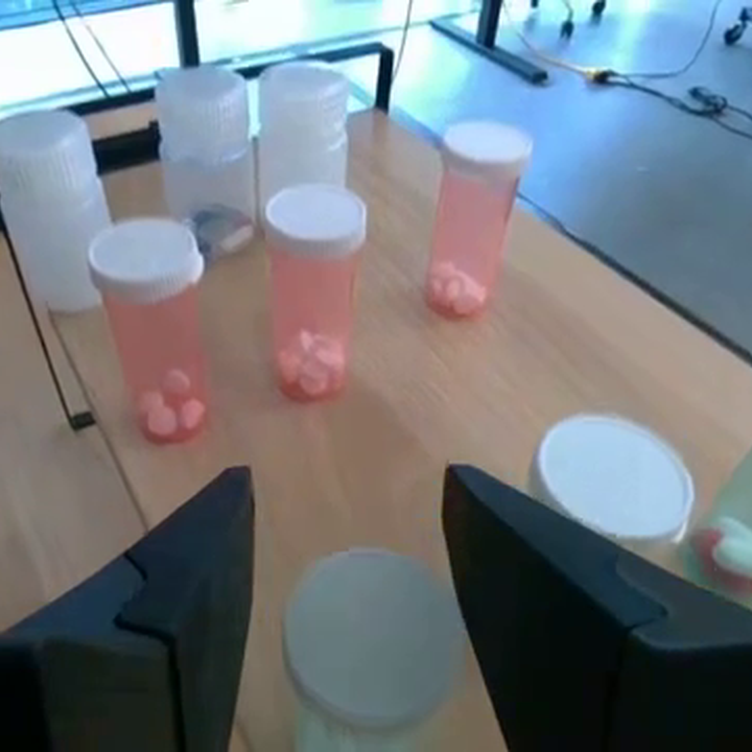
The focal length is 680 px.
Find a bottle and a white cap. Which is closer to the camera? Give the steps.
Bottle: pixel (487, 147), depth: about 20.1 cm
White cap: pixel (145, 260), depth: about 16.1 cm
Compare the depths: 16.1 < 20.1
Closer: white cap
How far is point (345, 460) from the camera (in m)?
0.20
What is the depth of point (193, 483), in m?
0.19
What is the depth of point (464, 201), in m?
0.21
